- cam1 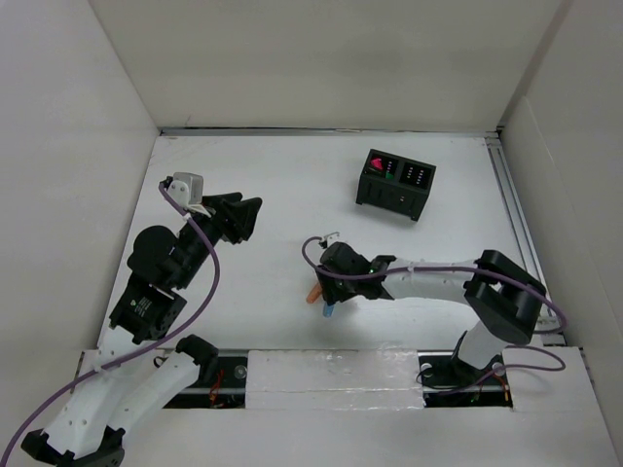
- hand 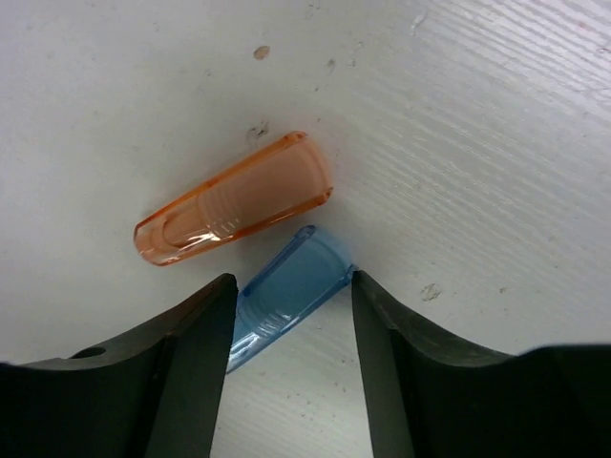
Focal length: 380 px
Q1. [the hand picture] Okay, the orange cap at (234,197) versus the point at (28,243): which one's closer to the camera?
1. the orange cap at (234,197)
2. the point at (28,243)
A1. 1. the orange cap at (234,197)

